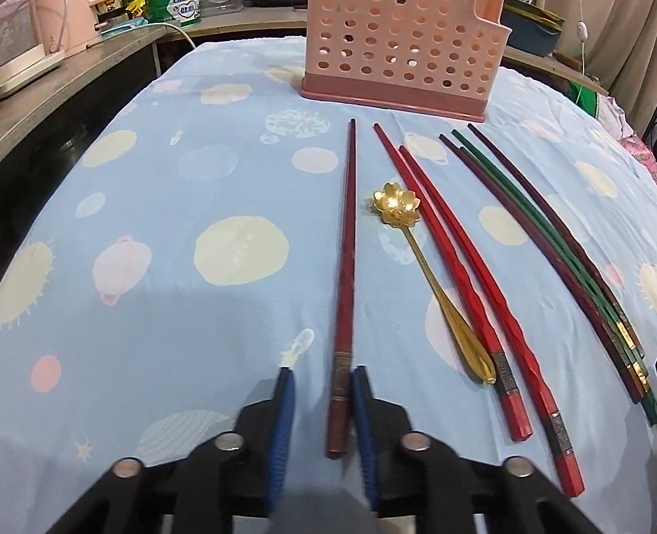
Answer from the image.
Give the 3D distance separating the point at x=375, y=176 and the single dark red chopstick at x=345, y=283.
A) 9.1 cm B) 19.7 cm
A) 9.1 cm
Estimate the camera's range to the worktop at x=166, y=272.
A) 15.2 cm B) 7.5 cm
A) 15.2 cm
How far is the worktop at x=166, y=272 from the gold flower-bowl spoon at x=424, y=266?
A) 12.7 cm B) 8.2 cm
A) 12.7 cm
